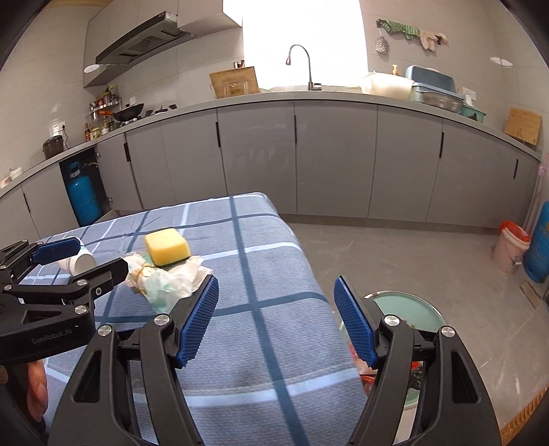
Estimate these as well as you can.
- How far back from the lens is the surface at (317, 257)? Answer in inches. Leave out the unit.
= 41.1
- Note to self: check how much farther the surface at (153, 165) is from the camera than the surface at (296, 139). Answer in inches. Leave out the unit.
= 9.6
- How far apart are the surface at (390, 245) and the surface at (153, 165) in real space, point to point? Answer in inches. Leave out the unit.
= 63.3
- What's the 3D distance the surface at (332, 362) to the surface at (317, 257)? Answer in inches. Leave out the unit.
= 35.5
